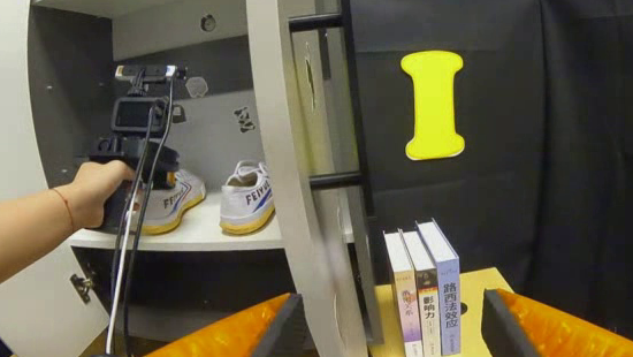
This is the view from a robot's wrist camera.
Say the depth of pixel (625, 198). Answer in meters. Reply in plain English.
In this image, the depth of pixel (625, 198) is roughly 0.646 m.
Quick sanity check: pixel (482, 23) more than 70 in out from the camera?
nope
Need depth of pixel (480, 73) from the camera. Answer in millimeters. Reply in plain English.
Pixel (480, 73) sits 900 mm from the camera.
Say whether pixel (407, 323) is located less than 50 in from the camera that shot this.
yep
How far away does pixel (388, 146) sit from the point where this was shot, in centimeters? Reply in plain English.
Pixel (388, 146) lies at roughly 96.5 cm from the camera.
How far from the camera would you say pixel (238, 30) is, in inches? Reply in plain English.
From where the picture was taken, pixel (238, 30) is about 26.3 in away.
